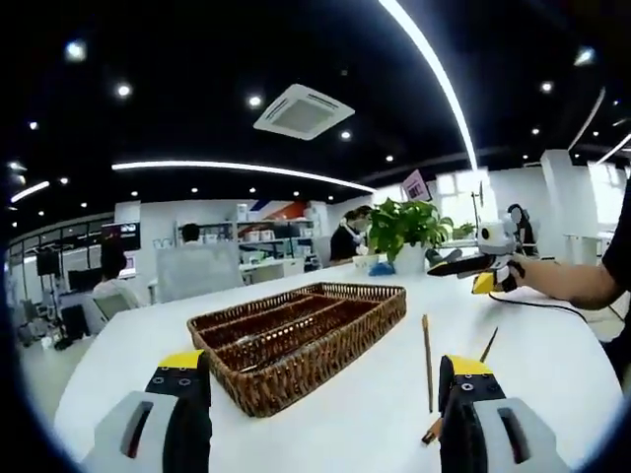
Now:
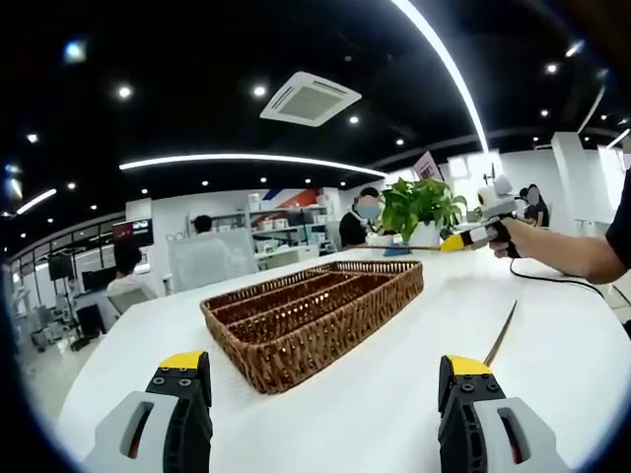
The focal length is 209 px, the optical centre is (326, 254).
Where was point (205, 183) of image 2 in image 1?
[195, 190]
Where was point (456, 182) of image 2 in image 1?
[444, 200]
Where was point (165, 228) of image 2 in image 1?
[152, 232]
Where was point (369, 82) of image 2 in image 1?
[362, 97]
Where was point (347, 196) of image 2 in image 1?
[334, 210]
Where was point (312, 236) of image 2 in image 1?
[297, 250]
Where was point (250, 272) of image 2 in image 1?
[236, 286]
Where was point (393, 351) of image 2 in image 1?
[374, 378]
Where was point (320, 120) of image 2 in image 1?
[313, 134]
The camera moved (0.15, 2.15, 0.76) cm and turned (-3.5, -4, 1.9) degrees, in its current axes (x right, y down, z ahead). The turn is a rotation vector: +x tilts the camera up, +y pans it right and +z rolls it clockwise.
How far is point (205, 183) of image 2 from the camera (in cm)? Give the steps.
Same point in image 1: (195, 190)
Lens distortion: too large to triangulate
Depth ≈ 352.8 cm
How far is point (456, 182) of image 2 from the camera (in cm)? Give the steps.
Same point in image 1: (444, 200)
Lens distortion: too large to triangulate
Depth ≈ 357.8 cm
